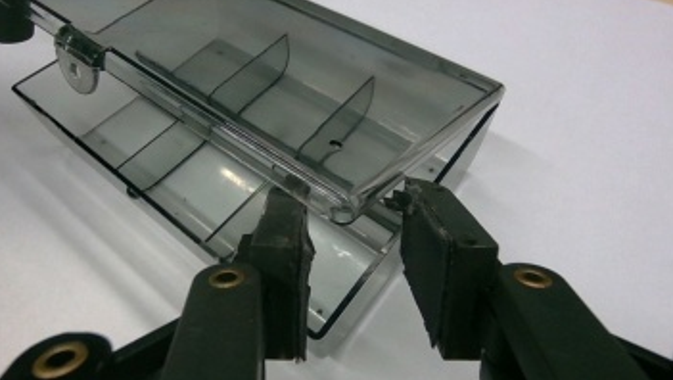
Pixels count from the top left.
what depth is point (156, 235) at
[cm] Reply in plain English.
The range from the camera to point (156, 235) is 19.2 centimetres.
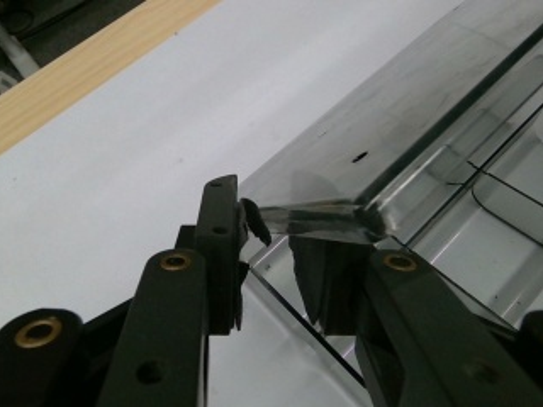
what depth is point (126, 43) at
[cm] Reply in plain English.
The range from the camera to point (126, 43) is 34.1 centimetres.
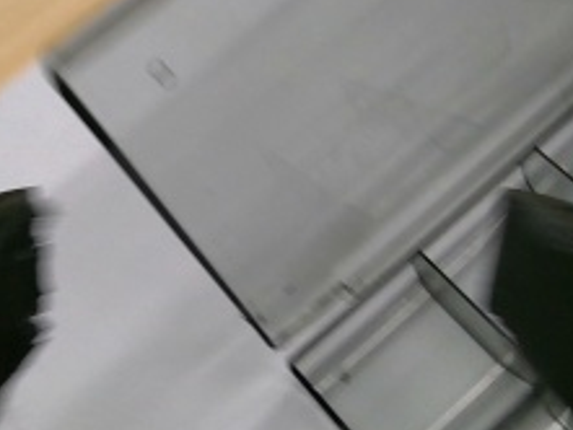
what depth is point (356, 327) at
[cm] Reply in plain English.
The range from the camera to point (356, 327) is 22.1 centimetres.
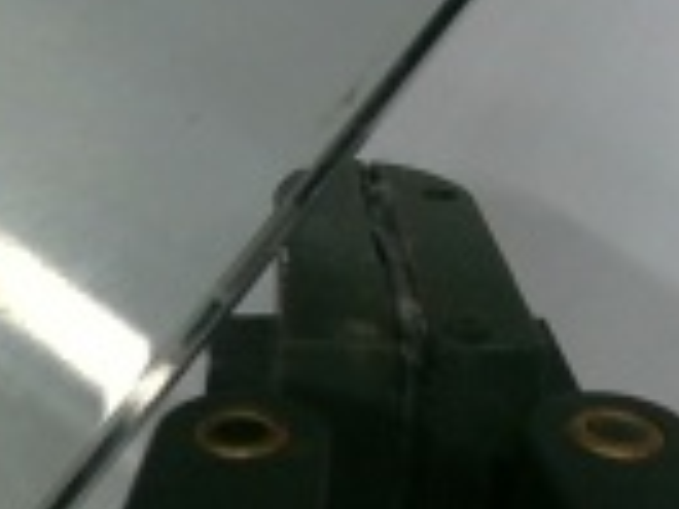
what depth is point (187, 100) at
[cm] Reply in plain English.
The range from the camera to point (187, 100) is 12.2 centimetres.
